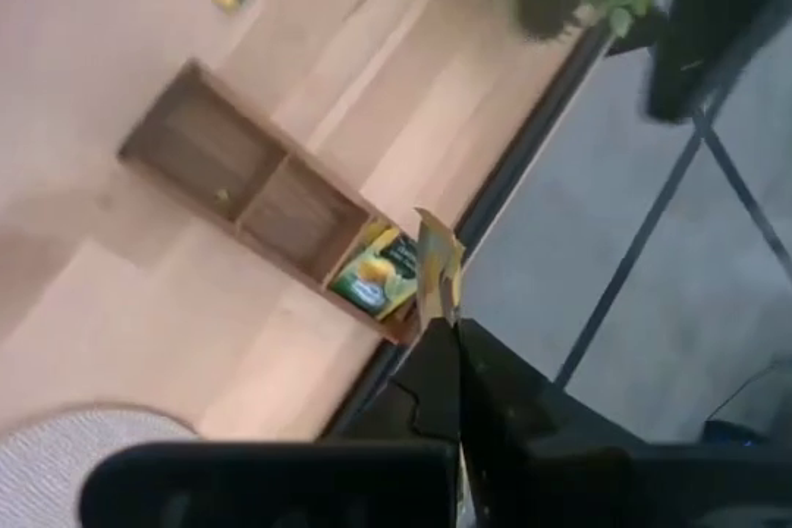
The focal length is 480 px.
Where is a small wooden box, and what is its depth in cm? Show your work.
Location: (204, 144)
Opposite edges: (259, 253), (320, 163)
Apparent size = √((320 - 259)² + (253 - 163)²) = 109 px
Actual size ≈ 7.7 cm
Distance from the camera = focal length · actual size / apparent size = 480 · 7.7 / 109 = 33.9 cm
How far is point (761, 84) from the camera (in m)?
2.076
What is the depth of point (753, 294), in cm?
226.8
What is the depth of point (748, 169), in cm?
211.7
